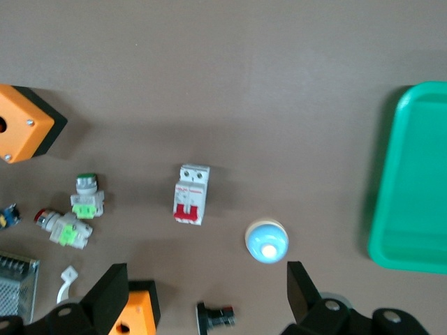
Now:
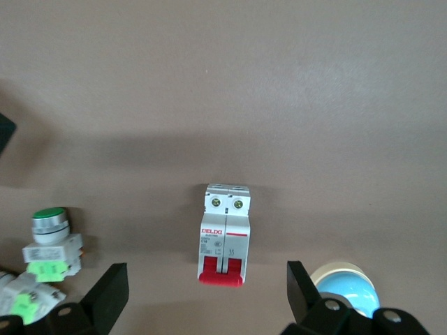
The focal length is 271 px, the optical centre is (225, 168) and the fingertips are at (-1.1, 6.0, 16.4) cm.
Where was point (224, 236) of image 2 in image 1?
[189, 192]
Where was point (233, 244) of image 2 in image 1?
[193, 197]
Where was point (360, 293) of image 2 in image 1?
[278, 237]
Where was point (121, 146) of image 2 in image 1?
[132, 135]
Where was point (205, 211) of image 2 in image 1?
[180, 178]
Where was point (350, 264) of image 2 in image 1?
[274, 220]
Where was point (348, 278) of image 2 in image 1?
[270, 227]
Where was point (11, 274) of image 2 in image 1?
[59, 214]
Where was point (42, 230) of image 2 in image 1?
[82, 186]
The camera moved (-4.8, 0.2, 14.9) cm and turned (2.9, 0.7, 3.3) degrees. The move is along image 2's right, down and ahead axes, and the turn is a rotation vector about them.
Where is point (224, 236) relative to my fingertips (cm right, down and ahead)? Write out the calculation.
Match in image 1: (189, 192)
Lens distortion: small
Corrected for the turn = (189, 192) rotated by (-2.9, -0.7, -3.3) degrees = (187, 208)
Parallax in x = 187 − 224 = -37 px
Pixels from centre = 187 − 225 = -38 px
Depth = (focal length × move right − pixels from centre × move ahead) ÷ parallax = (271 × (-4.8) − (-38) × 14.9) ÷ (-37) = (-1300.8 − (-566.2)) ÷ (-37) = -734.6 ÷ (-37) = 19.9 cm
Right of the camera = (x − centre x) × depth ÷ focal length = (224 − 225) × 19.9 ÷ 271 = -0.1 cm
Down from the camera = (y − centre y) × depth ÷ focal length = (236 − 168) × 19.9 ÷ 271 = 5.0 cm
From the fingertips = (right, down, depth) − fingertips = (-0.1, 5.0, 19.9) − (-1.1, 6.0, 16.4) = (1.0, -1.0, 3.5) cm
Would the fingertips close on that exact spot? no
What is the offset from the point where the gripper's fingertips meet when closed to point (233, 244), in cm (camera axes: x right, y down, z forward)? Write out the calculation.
Match in image 1: (193, 197)
Lens distortion: small
Corrected for the turn = (193, 197) rotated by (-2.9, -0.7, -3.3) degrees = (192, 213)
Parallax in x = 192 − 233 = -41 px
Pixels from centre = 192 − 225 = -33 px
Depth = (focal length × move right − pixels from centre × move ahead) ÷ parallax = (271 × (-4.8) − (-33) × 14.9) ÷ (-41) = (-1300.8 − (-491.7)) ÷ (-41) = -809.1 ÷ (-41) = 19.7 cm
Right of the camera = (x − centre x) × depth ÷ focal length = (233 − 225) × 19.7 ÷ 271 = 0.6 cm
Down from the camera = (y − centre y) × depth ÷ focal length = (244 − 168) × 19.7 ÷ 271 = 5.5 cm
From the fingertips = (right, down, depth) − fingertips = (0.6, 5.5, 19.7) − (-1.1, 6.0, 16.4) = (1.7, -0.5, 3.3) cm
Would the fingertips close on that exact spot? no
